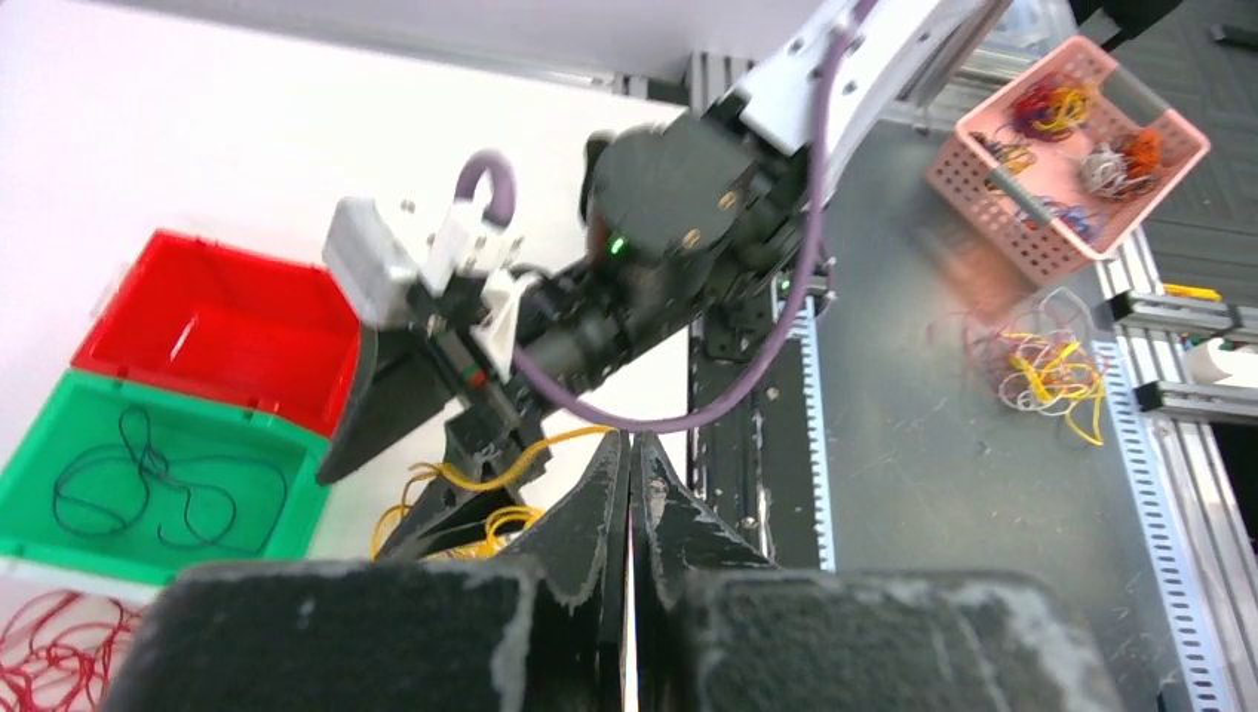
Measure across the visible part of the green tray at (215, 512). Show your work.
True size ≈ 12.0 cm
Opposite edges: (143, 581), (182, 397)
Size in pixels = sqrt((182 - 143)^2 + (581 - 397)^2) = 188 px
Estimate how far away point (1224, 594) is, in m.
0.627
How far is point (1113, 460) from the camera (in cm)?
66.3
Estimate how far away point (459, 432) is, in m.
0.242
